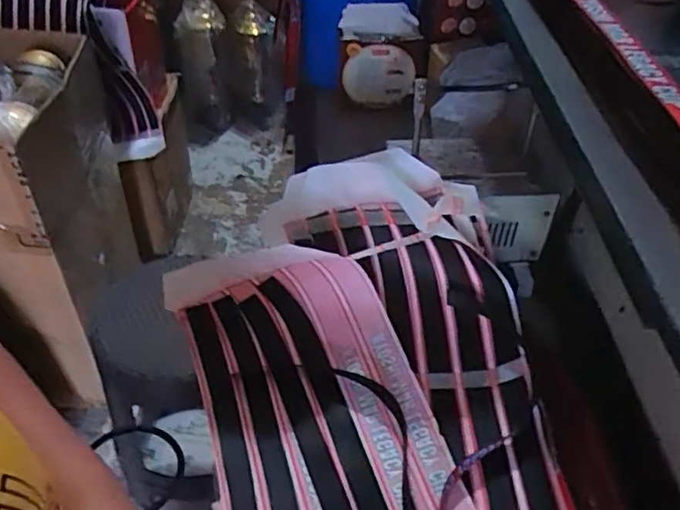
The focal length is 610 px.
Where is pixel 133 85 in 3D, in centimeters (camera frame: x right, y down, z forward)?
(-54.7, -44.8, 162.0)

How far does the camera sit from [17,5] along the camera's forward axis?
1.51 metres

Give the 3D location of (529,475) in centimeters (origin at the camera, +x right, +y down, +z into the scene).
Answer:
(17.0, 19.8, 53.7)

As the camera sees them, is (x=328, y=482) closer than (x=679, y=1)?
Yes

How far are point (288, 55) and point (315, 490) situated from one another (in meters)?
0.77

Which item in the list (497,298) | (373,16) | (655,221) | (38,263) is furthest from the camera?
(38,263)

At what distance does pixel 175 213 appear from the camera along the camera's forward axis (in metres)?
1.88

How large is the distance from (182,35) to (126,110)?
2.725 ft

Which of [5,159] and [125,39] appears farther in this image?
[125,39]

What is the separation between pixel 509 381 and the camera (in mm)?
596

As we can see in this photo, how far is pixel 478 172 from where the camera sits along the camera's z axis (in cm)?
67.1

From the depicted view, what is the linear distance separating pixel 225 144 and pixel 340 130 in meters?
1.50

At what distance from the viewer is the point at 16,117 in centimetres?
112.1

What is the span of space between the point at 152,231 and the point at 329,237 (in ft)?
3.86

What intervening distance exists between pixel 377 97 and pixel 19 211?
0.64 meters

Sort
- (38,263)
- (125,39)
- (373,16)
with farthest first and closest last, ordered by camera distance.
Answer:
(125,39)
(38,263)
(373,16)

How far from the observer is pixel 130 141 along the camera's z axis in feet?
5.28

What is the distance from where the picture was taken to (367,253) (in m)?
0.60

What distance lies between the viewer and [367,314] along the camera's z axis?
63.1 centimetres

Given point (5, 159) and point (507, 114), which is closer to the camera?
point (507, 114)

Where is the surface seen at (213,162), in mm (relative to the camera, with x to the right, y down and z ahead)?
(-466, -340, 2255)

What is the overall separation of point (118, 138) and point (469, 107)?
3.638 ft

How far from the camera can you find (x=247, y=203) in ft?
6.63
